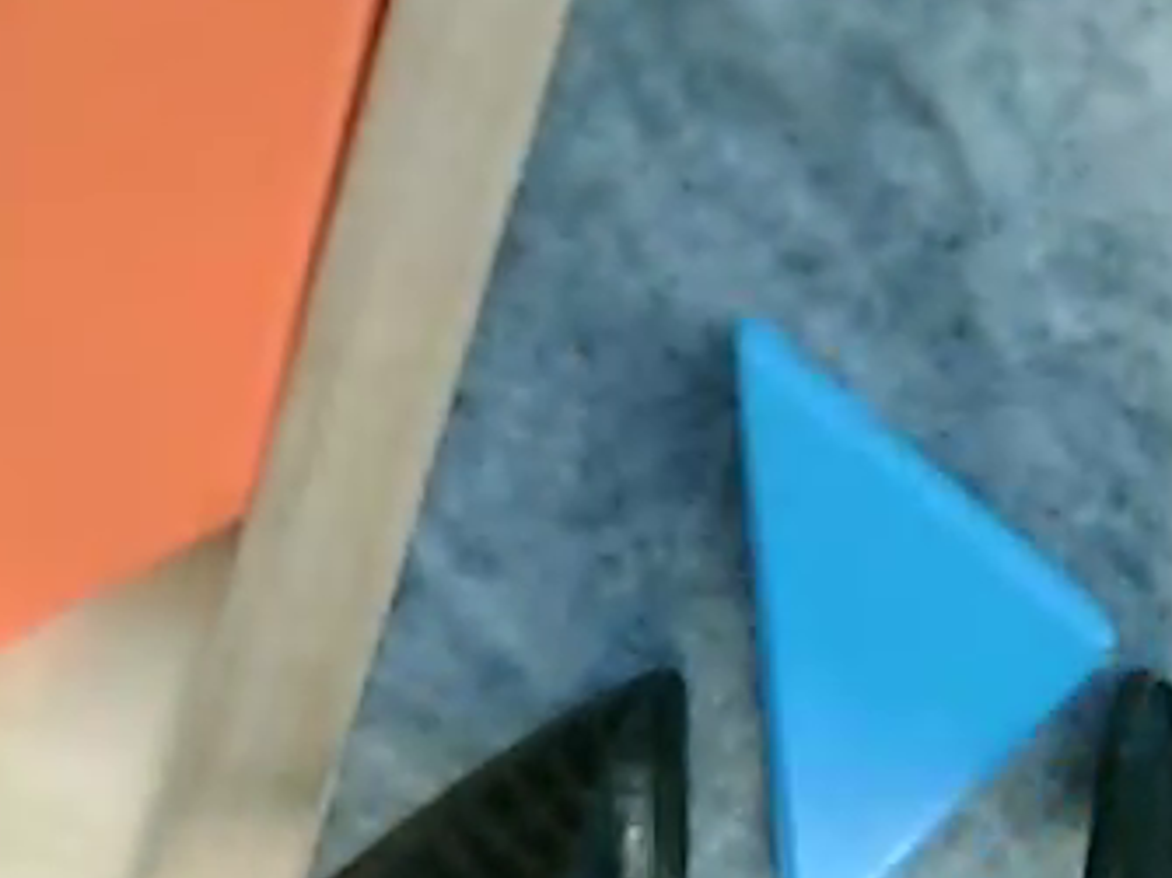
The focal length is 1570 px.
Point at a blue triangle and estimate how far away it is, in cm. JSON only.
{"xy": [886, 620], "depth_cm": 11.0}
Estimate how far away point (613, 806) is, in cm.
10.8
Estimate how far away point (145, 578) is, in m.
0.108
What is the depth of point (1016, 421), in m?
0.114
